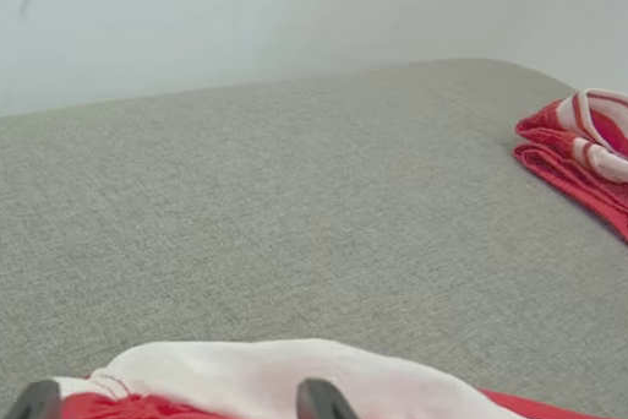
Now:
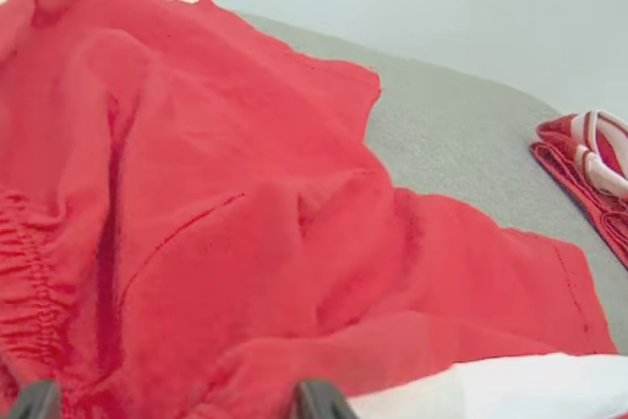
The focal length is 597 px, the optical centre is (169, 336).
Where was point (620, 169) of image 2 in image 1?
out of view
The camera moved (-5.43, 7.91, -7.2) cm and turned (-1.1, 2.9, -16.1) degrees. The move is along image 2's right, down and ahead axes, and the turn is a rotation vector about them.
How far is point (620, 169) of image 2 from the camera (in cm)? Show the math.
Same point in image 1: out of view, so can't triangulate
Estimated depth ~ 39.9 cm
